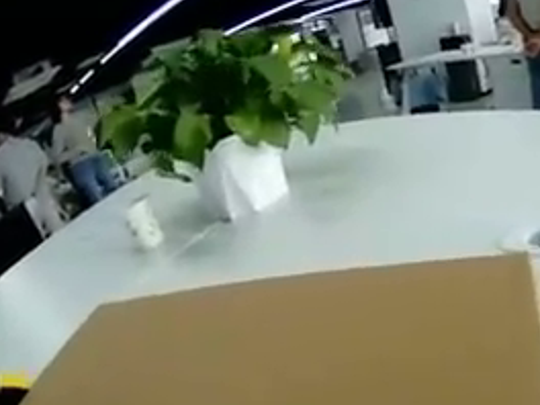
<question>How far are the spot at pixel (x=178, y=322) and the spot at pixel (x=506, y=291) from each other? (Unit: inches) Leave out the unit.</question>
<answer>6.4</answer>
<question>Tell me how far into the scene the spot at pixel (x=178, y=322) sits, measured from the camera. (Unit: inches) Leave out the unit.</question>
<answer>8.7</answer>
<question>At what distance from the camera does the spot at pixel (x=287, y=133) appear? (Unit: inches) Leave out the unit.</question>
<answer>24.4</answer>
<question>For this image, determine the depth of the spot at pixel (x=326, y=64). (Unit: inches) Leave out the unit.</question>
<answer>24.8</answer>
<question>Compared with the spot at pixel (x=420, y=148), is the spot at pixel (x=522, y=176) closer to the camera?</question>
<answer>Yes.</answer>
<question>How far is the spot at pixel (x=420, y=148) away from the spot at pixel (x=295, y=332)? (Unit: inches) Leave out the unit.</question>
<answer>24.6</answer>
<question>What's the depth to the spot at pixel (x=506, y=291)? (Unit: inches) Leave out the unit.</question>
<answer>5.7</answer>
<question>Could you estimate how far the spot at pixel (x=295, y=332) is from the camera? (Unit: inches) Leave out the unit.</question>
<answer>6.7</answer>
